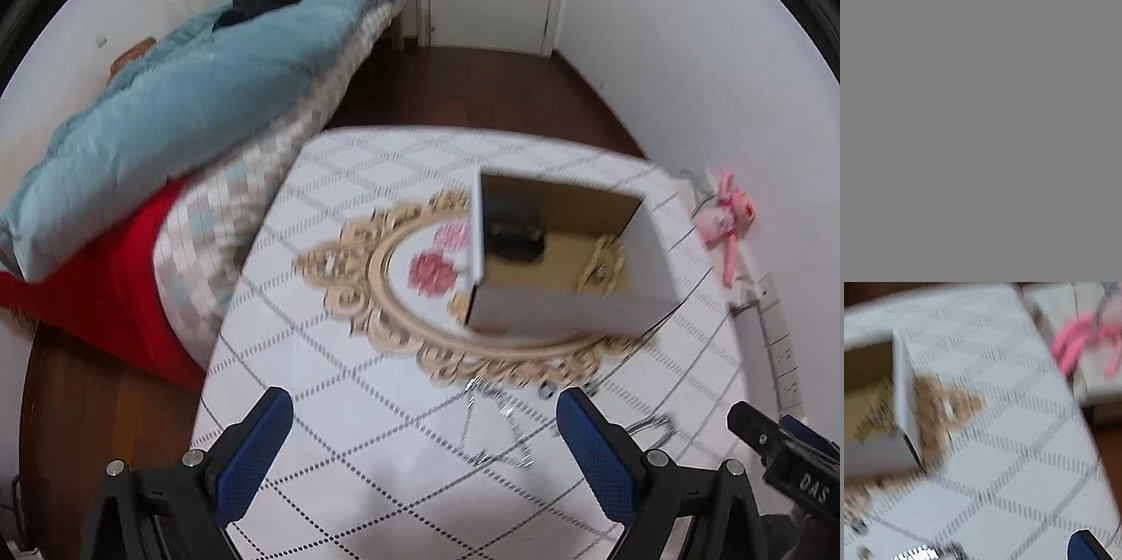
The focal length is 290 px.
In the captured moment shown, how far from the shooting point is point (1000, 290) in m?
0.425

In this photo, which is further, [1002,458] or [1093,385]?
[1093,385]

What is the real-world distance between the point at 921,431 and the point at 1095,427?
2.089 ft

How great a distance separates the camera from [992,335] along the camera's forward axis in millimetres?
367

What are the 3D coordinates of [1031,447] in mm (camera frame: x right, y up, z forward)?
(48, -26, 283)

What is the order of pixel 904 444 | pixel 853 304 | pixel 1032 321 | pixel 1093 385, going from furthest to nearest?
pixel 853 304 → pixel 1093 385 → pixel 1032 321 → pixel 904 444

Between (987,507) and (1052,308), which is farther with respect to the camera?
(1052,308)

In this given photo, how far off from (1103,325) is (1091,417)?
0.822 feet

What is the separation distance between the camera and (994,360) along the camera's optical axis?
344 mm

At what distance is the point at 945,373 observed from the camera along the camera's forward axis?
335 millimetres

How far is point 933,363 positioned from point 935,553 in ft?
0.713

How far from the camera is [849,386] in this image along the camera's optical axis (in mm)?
311

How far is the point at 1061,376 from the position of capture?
1.083 feet

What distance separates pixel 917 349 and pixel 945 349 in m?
0.036

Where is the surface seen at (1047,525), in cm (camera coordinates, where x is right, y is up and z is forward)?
(5.9, -9.1, 24.2)

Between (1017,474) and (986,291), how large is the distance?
0.973 feet

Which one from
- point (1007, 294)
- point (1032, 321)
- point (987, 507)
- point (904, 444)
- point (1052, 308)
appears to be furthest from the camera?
point (1052, 308)

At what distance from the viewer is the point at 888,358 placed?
11.65 inches

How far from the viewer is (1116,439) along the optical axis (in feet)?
2.549

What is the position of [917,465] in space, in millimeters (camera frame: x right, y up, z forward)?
(-61, -41, 265)

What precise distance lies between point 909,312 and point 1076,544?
1.295 feet

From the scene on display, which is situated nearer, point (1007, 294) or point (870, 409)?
point (870, 409)

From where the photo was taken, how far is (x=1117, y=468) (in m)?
0.733
